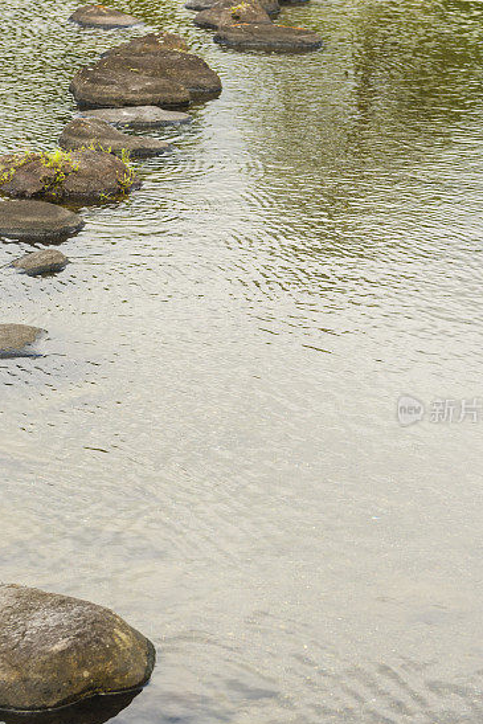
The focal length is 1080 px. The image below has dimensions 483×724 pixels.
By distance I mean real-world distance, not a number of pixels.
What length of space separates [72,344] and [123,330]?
576mm

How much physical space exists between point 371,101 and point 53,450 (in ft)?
37.6

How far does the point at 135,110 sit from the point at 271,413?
9.29 m

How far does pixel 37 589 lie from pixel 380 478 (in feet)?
9.61

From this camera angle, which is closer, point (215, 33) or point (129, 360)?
point (129, 360)

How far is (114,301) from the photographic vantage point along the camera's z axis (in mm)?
11181

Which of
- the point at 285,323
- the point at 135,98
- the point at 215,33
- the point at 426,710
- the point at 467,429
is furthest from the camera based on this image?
the point at 215,33

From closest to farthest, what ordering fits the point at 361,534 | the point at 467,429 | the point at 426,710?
1. the point at 426,710
2. the point at 361,534
3. the point at 467,429

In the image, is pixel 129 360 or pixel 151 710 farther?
pixel 129 360

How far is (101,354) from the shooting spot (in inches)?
397

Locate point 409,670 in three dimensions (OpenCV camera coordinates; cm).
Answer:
(101, 185, 639)

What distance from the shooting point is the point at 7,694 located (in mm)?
6024

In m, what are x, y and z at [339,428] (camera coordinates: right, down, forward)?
(0.81, 0.55, 8.91)

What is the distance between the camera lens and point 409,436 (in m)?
8.84

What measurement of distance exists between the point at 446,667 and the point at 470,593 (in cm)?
77

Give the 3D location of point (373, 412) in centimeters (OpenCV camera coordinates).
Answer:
(113, 43, 915)

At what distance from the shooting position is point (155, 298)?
1124 centimetres

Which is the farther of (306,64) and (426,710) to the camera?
(306,64)

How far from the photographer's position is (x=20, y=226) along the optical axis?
12.8 m

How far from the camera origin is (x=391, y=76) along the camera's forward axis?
1960 cm

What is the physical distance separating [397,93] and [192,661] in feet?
46.3

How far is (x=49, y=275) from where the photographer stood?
11.7m

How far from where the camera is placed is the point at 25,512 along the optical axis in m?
7.74
